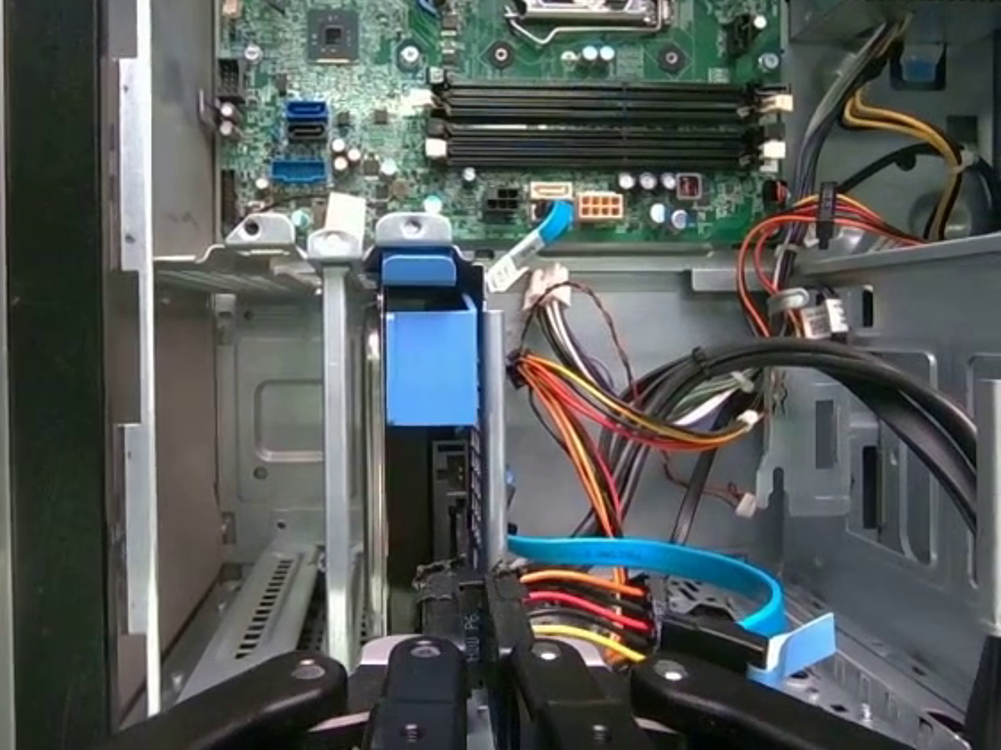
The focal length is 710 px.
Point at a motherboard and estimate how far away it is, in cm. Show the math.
Position in the image: (480, 59)
Edge pixels: (218, 70), (779, 70)
Apparent size = 779 - 218 = 561 px
Real size ≈ 24.4 cm
Distance = focal length * real size / apparent size = 710 * 24.4 / 561 = 30.9 cm
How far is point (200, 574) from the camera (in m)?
0.261
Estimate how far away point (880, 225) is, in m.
0.270
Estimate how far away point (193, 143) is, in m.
0.268
